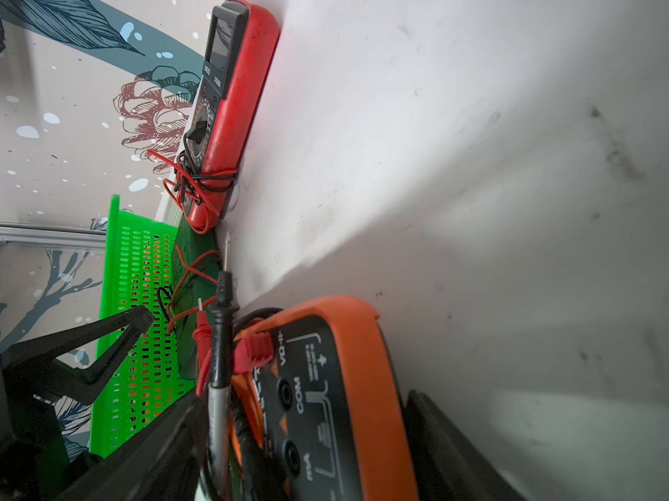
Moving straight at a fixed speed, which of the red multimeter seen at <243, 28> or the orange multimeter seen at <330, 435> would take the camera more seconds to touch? The red multimeter
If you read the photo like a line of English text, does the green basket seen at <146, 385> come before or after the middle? Before
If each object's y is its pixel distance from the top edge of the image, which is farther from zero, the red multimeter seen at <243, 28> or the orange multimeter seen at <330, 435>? The orange multimeter
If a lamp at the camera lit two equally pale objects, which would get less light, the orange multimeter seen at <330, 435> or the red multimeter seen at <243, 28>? The red multimeter
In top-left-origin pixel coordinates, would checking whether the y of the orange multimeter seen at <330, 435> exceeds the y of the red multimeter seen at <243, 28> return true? Yes
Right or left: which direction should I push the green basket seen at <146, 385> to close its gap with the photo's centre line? Right
